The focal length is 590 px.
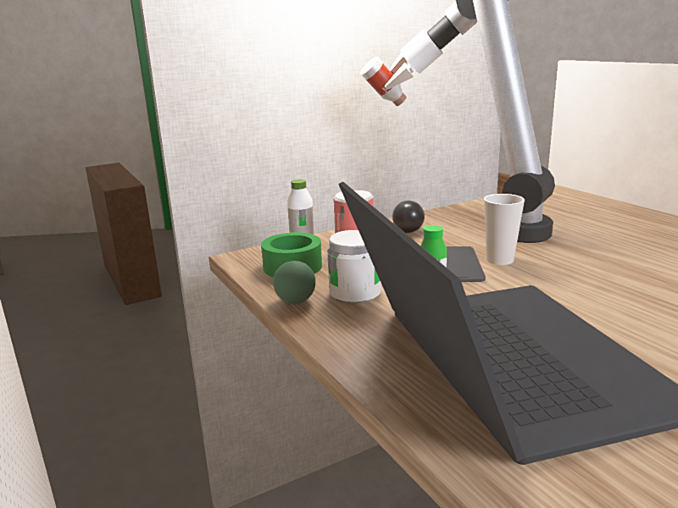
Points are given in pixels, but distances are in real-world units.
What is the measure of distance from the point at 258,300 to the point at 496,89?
588 millimetres

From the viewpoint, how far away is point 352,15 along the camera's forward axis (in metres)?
1.358

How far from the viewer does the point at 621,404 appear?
0.635 meters

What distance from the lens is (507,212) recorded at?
3.268 ft

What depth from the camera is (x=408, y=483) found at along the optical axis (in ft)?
5.483

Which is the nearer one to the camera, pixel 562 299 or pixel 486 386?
pixel 486 386

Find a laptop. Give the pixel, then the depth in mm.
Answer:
(527, 350), 742 mm

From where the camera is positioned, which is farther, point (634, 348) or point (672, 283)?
point (672, 283)

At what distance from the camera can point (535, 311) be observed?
2.764ft

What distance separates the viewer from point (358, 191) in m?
1.115

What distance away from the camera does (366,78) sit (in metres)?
1.224

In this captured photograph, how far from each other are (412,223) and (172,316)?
5.954ft

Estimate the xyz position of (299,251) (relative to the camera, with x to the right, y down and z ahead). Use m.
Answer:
(-0.067, -0.004, 1.002)

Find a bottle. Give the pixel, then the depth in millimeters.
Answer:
(380, 80), 1217 millimeters

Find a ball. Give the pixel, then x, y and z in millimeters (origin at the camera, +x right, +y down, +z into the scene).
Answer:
[294,282], at (-67, 43, 886)

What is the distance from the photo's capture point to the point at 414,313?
2.327 ft

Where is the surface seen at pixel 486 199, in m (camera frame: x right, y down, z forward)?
(0.257, -0.096, 1.032)

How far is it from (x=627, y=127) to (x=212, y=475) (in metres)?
1.327

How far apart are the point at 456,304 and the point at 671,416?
30.3 centimetres

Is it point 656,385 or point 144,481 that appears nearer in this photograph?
point 656,385
